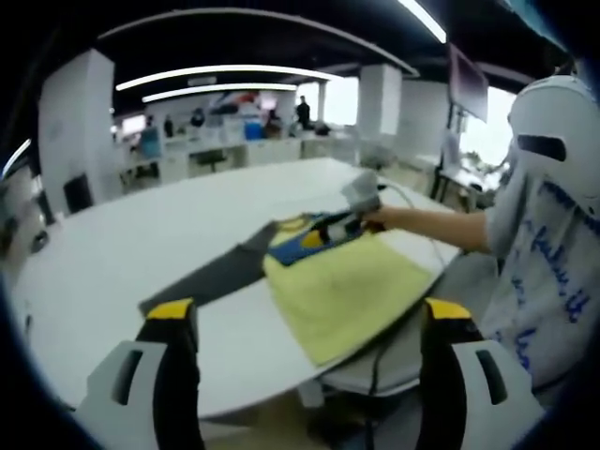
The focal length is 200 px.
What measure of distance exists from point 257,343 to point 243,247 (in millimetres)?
283

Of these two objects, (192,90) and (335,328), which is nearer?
(335,328)

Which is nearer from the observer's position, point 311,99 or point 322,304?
point 322,304

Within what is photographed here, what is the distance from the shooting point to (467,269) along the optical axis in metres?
0.374

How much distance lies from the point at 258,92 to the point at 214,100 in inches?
59.41

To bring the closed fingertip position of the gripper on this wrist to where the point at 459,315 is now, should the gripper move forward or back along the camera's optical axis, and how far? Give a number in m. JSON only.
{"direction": "back", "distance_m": 0.059}

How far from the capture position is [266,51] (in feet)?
11.292

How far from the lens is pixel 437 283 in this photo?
424mm

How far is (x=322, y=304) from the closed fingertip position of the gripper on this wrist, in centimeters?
27.8

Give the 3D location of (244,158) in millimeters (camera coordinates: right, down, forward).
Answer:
(-883, -843, 2616)

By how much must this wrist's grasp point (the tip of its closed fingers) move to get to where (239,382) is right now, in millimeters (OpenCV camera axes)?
(-103, 204, 94)

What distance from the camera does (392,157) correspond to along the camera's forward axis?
3626 millimetres

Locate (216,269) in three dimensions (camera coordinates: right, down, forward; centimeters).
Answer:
(-22.2, 12.3, 44.0)

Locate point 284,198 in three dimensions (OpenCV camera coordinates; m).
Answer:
(-0.094, -0.087, 0.825)

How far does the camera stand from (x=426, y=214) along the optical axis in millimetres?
349

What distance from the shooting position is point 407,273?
0.450 metres

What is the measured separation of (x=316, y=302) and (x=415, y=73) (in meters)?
5.700

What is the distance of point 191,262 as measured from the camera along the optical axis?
45.2 cm

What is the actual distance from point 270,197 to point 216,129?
1949 millimetres

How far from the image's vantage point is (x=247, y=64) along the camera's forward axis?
13.440ft

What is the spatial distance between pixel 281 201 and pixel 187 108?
21.956 feet

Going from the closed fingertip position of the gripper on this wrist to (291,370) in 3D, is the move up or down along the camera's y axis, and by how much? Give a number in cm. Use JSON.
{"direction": "down", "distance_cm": 19.0}

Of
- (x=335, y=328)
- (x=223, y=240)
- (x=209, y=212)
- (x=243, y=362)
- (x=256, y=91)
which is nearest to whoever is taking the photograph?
(x=243, y=362)

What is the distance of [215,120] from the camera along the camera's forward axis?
5437 mm

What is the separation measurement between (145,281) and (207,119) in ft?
21.946

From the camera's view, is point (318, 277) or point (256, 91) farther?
point (256, 91)

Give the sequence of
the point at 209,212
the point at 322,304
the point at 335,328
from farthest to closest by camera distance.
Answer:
the point at 209,212 → the point at 322,304 → the point at 335,328
